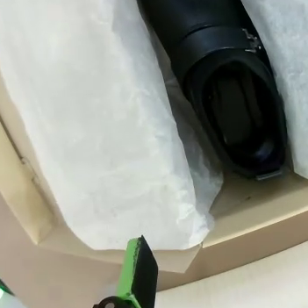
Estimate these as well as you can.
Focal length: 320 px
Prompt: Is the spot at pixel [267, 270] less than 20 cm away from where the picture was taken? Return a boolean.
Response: False

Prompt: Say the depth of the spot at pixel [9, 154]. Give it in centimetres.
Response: 35.3 cm

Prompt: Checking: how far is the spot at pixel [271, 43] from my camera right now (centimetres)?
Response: 21.1 cm

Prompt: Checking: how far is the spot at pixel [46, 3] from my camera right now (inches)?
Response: 7.7 in

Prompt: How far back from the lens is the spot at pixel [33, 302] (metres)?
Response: 0.492 m

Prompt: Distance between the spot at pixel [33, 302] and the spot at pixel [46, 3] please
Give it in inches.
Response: 19.3 in

